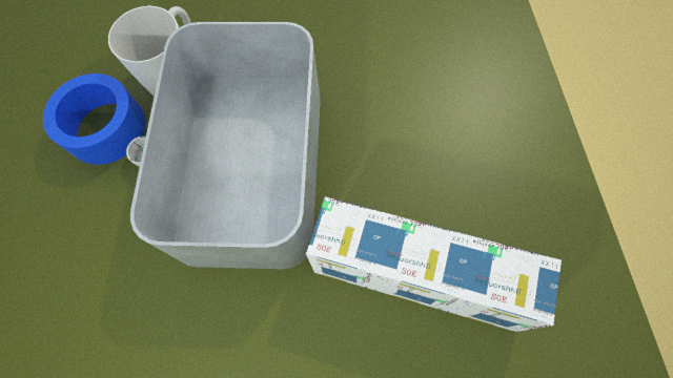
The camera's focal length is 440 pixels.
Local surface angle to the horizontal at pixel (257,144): 0°
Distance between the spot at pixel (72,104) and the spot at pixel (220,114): 0.187 m
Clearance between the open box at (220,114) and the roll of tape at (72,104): 0.062 m
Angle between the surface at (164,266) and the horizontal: 0°
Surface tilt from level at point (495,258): 0°
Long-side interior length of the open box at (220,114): 0.257 m
